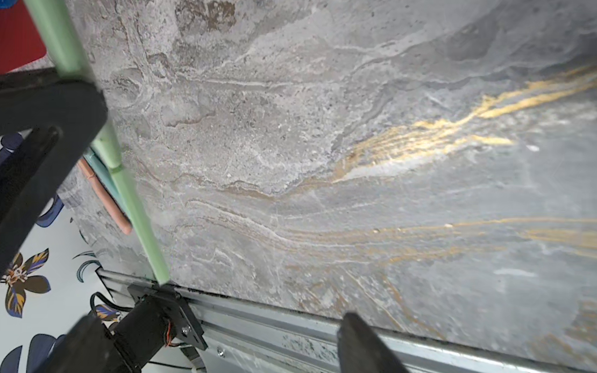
[request] Can you tell me which is farther away, the point at (502,250) or the point at (254,110)? Reply in plain English.
[reply] The more distant is the point at (254,110).
[request] Can you tell me which is farther away, the point at (588,279) or the point at (179,4)? Reply in plain English.
[reply] The more distant is the point at (179,4).
[request] The point at (525,315) — depth? A rough figure will do. Reply in plain English.
[reply] 18 cm, roughly.
